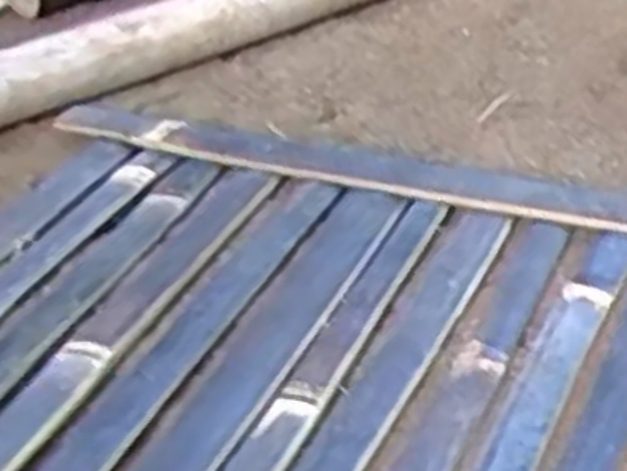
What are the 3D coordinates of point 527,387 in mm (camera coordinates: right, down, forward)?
(116, 82, 579)

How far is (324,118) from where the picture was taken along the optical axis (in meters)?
0.876

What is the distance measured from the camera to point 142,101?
95.7 cm

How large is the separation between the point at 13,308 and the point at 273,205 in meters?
0.185

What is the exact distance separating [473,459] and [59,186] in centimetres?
40.8

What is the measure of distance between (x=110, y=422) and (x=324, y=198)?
230 mm

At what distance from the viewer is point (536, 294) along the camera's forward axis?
65.0 centimetres

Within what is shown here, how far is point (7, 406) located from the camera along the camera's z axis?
0.642 m

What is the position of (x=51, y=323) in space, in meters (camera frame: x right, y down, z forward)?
(-0.165, 0.056, 0.702)

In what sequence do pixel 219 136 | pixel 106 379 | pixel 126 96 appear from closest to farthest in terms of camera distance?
1. pixel 106 379
2. pixel 219 136
3. pixel 126 96

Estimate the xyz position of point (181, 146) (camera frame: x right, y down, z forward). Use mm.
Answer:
(-100, -68, 849)

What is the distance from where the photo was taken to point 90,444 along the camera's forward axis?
0.603 metres

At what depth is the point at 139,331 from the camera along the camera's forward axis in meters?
0.679

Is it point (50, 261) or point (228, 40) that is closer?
point (50, 261)

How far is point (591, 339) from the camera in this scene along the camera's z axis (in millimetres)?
604

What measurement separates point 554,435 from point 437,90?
0.402 m

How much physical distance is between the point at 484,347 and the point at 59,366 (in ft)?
0.825

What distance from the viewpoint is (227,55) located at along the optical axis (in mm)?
985

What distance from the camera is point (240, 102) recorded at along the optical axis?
925 mm

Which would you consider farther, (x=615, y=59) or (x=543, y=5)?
(x=543, y=5)

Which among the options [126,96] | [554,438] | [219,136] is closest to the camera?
[554,438]

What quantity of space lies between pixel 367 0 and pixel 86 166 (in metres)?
0.338

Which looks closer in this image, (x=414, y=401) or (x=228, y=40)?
(x=414, y=401)
